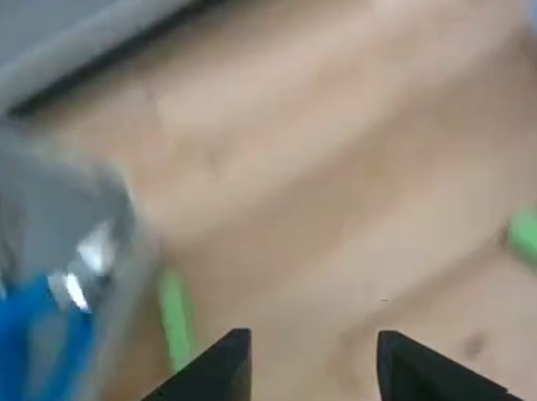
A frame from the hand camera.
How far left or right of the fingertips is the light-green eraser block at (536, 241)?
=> right by 15.0 cm
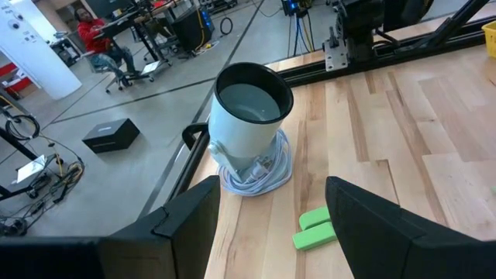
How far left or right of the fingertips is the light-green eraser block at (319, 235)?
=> right by 7.9 cm
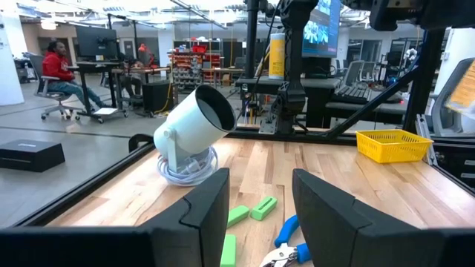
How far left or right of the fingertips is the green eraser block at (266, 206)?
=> right by 2.4 cm
